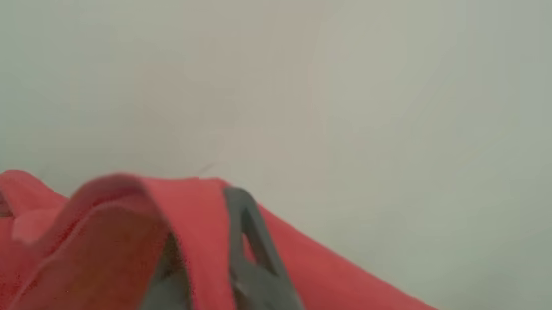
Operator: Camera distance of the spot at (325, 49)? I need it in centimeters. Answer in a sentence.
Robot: The range from the camera to the spot at (325, 49) is 42.0 cm.
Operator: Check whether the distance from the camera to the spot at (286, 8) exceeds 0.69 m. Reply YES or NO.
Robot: NO
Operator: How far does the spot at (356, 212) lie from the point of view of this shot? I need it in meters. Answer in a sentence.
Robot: From the lens, the spot at (356, 212) is about 0.510 m away.
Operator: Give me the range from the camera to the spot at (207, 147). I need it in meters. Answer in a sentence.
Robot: In camera coordinates, the spot at (207, 147) has a depth of 0.425 m.
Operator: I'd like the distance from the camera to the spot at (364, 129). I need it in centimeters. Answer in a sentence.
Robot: The spot at (364, 129) sits 47.3 cm from the camera.
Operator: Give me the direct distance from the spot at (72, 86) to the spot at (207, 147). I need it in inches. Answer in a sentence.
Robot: As the crow flies, the spot at (72, 86) to the spot at (207, 147) is 4.9 in.
